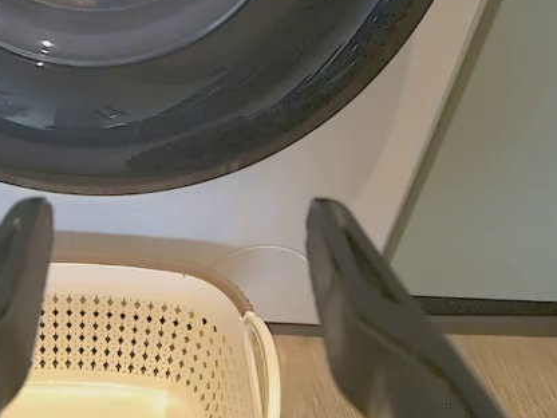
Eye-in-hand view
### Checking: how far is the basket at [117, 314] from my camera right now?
0.62 meters

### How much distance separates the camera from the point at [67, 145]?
0.48 meters

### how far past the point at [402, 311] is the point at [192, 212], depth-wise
0.51 meters

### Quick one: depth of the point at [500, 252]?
0.68 meters

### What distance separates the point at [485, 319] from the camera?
0.83 meters

